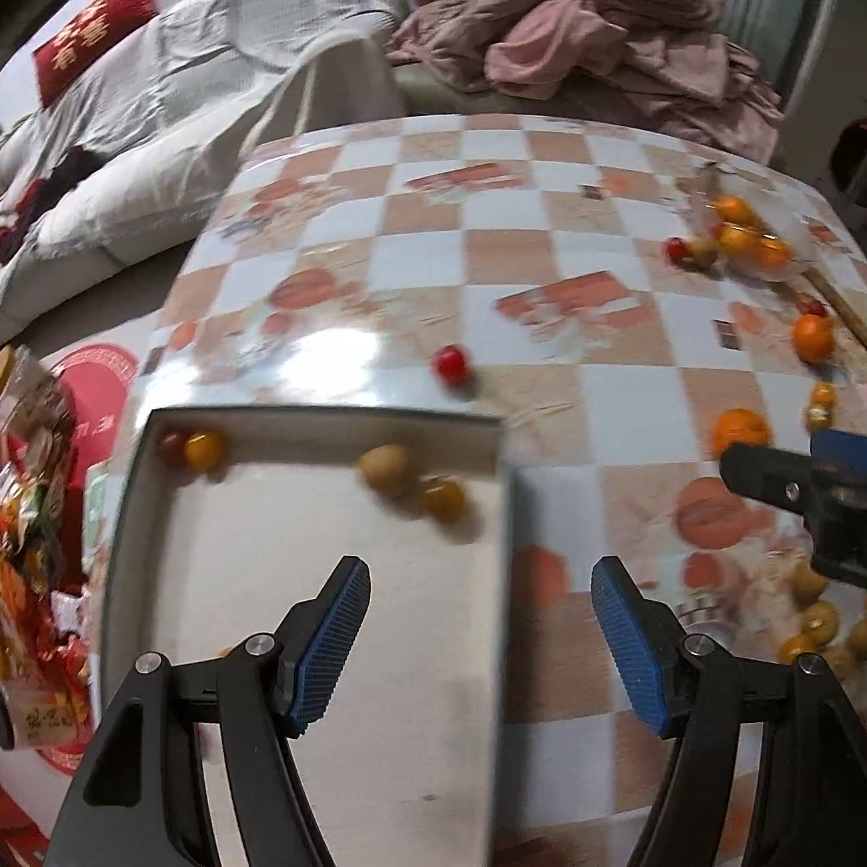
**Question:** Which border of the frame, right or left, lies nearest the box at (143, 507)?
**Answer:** left

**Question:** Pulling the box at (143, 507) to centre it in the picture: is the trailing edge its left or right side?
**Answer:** left

